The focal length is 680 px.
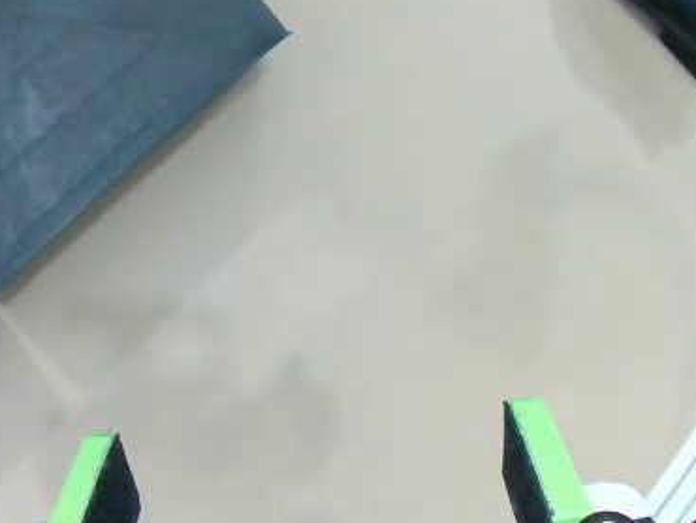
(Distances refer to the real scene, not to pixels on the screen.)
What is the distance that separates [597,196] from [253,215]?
239 millimetres

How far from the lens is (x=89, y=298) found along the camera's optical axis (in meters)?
0.374

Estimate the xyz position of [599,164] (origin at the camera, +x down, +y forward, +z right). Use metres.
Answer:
(-0.068, 0.463, 0.180)

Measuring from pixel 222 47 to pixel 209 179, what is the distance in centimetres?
8.6

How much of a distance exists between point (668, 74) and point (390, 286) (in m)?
0.292

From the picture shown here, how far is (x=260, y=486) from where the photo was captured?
383 millimetres

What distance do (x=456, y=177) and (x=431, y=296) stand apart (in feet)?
0.258

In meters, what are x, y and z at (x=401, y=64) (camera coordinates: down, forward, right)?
(-0.129, 0.437, 0.036)

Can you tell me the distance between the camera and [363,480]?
39.8 centimetres

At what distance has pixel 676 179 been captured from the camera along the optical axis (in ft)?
1.570

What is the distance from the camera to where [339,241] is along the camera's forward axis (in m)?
0.413

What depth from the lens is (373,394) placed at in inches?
15.98

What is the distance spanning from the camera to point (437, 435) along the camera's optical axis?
1.350ft

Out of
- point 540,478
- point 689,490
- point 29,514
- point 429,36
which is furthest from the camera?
point 689,490

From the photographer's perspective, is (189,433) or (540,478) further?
(189,433)

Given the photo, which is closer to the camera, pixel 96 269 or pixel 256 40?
pixel 256 40

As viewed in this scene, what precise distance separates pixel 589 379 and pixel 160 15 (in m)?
0.351

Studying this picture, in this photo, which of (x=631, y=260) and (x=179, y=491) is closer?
(x=179, y=491)

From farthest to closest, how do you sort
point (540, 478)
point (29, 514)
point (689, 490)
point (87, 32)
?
point (689, 490), point (29, 514), point (87, 32), point (540, 478)

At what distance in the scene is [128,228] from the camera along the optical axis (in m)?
0.385

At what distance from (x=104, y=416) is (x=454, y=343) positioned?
0.706 feet

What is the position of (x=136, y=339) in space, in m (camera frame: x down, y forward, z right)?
(0.045, 0.378, -0.121)

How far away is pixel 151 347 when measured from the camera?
0.379 meters
